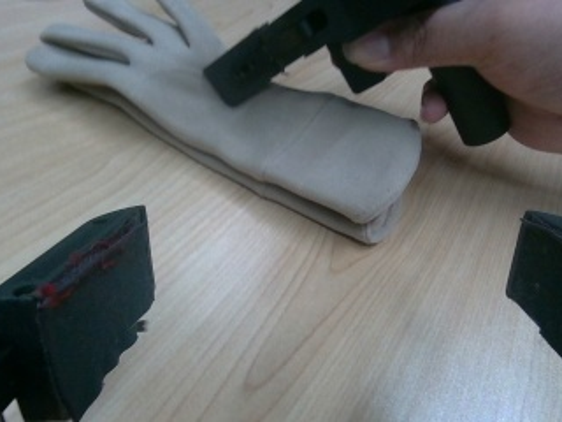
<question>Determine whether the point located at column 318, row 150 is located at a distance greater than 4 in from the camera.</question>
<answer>yes</answer>
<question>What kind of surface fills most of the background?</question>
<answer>A light wood-grain tabletop</answer>
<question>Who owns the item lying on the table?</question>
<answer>The photo doesn't show who owns it, so I can't tell.</answer>
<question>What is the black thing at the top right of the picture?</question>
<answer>A handheld black tool, gripped by a hand</answer>
